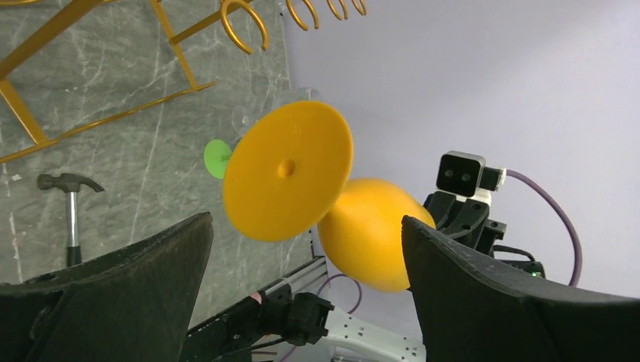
If the robot was trying to centre the rack at (60, 20), did its aim overshoot to the right?
yes
Which side border of the image, right or left, has less space between it and the small hammer at (67, 182)?
left
Suppose a grasp at the current spot misses the small hammer at (67, 182). Seen from the camera, which side of the small hammer at (67, 182) did the empty grasp land on, left or right?
right
